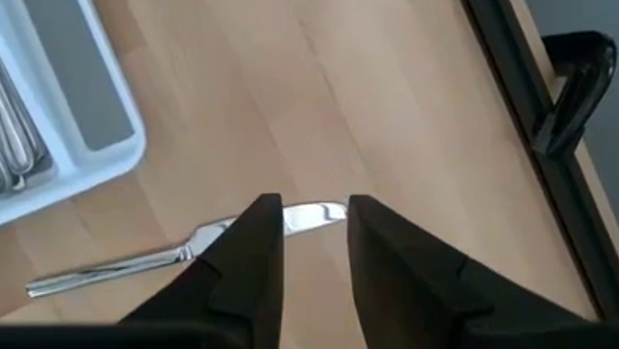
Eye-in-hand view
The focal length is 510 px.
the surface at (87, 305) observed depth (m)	0.350
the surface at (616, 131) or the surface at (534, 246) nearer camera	surface at (534, 246)
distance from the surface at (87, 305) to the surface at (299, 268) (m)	0.150
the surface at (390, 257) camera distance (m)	0.083
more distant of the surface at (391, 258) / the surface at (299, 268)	surface at (299, 268)
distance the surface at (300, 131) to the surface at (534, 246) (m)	0.178
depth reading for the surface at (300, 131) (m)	0.339
